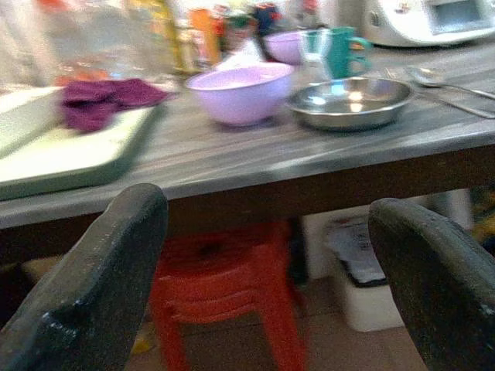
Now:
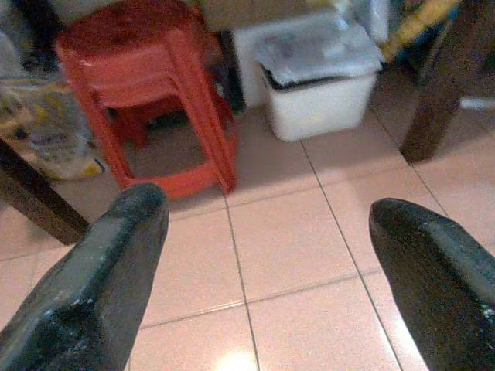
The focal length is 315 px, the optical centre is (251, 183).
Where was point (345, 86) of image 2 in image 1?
hidden
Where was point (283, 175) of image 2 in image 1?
out of view
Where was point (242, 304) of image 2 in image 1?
out of view
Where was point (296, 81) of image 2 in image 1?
[378, 279]
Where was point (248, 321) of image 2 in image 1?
out of view
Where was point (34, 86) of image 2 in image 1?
hidden
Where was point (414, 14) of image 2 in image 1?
out of view
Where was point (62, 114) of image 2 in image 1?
hidden
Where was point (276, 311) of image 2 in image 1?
out of view
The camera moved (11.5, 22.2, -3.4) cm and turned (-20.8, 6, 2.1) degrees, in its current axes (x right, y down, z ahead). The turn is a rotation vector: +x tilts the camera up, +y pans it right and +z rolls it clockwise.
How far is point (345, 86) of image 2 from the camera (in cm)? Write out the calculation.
In image 1: hidden, so can't triangulate
Depth ≈ 94.5 cm
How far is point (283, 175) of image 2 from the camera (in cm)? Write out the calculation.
In image 1: out of view, so can't triangulate
Depth ≈ 101.8 cm
